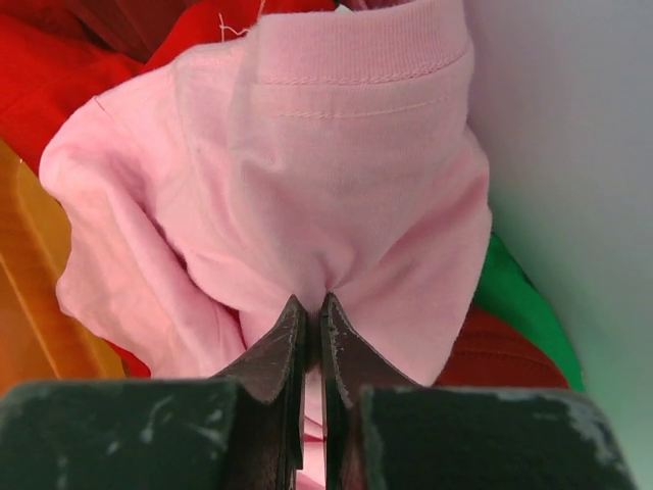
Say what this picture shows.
A dark two-fingered gripper is at a piece of pink fabric lying over red, orange and green cloth next to a pale, smooth surface.
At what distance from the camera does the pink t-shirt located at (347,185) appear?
5 inches
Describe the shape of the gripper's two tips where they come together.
The tips are narrow and tapered, coming together almost to a point.
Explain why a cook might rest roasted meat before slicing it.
Resting helps the meat hold on to its juices when it is cut.
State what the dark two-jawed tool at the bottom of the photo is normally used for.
Grasping and picking up objects
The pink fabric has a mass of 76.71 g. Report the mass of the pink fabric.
The pink fabric has a mass of 76.71 g.
